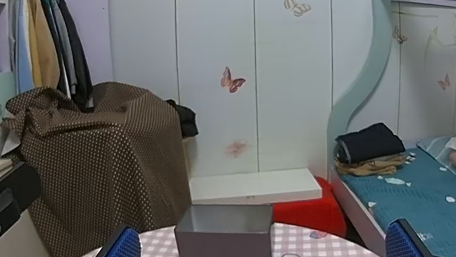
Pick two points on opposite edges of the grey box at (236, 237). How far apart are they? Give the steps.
Actual size ≈ 14.2 cm
Edge pixels: (175, 237), (270, 238)
Size in pixels = √((270 − 175)² + (238 − 237)²) = 95 px
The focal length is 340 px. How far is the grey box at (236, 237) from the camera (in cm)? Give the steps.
Distance = focal length × actual size / size in pixels = 340 × 14.2 / 95 = 50.8 cm
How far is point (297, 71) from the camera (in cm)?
172.7
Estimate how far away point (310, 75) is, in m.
1.736
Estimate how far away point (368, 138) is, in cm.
160.5
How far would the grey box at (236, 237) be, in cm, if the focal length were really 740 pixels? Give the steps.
Distance = focal length × actual size / size in pixels = 740 × 14.2 / 95 = 110.6 cm
